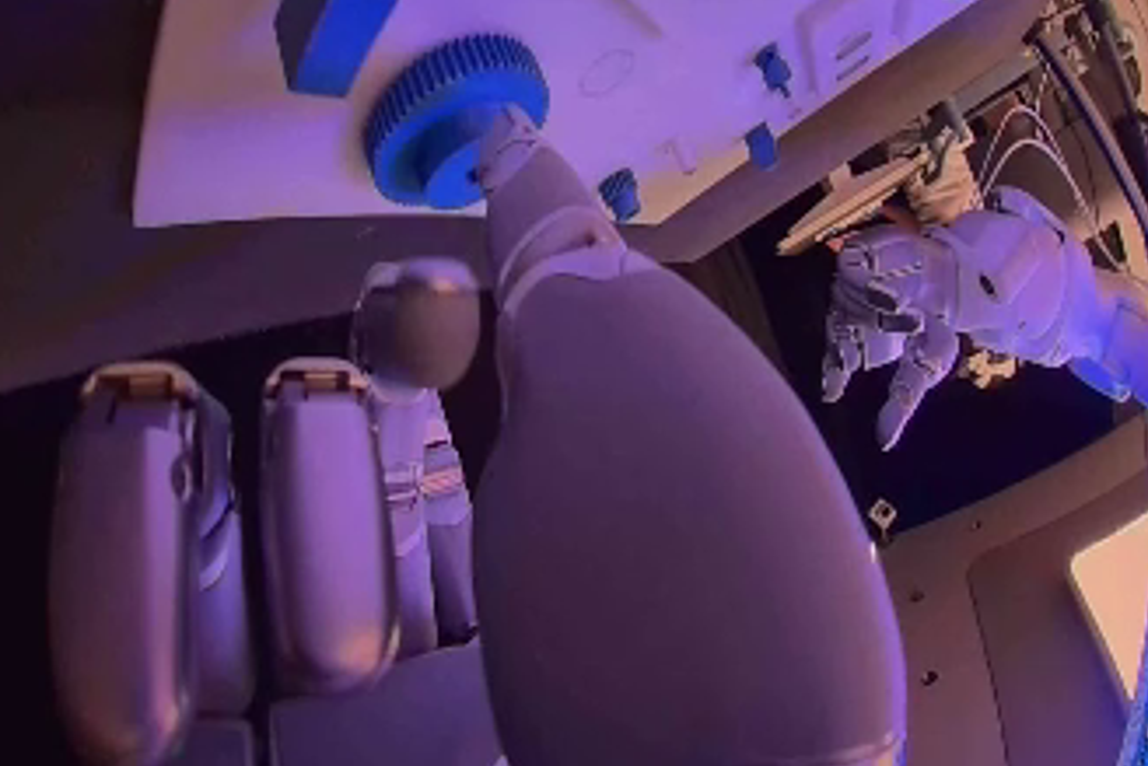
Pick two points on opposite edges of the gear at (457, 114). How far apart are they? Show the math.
Real size ≈ 5.6 cm
Endpoints: (388, 199), (519, 39)
Size in the image = √((519 - 388)² + (199 - 39)²) = 207 px
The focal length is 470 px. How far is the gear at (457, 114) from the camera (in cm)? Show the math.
Depth = focal length × real size / size in the image = 470 × 5.6 / 207 = 12.7 cm
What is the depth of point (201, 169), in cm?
11.6
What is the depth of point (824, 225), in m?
1.36
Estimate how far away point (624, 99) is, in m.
0.19
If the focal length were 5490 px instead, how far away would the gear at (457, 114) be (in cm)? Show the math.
Depth = focal length × real size / size in the image = 5490 × 5.6 / 207 = 148.5 cm
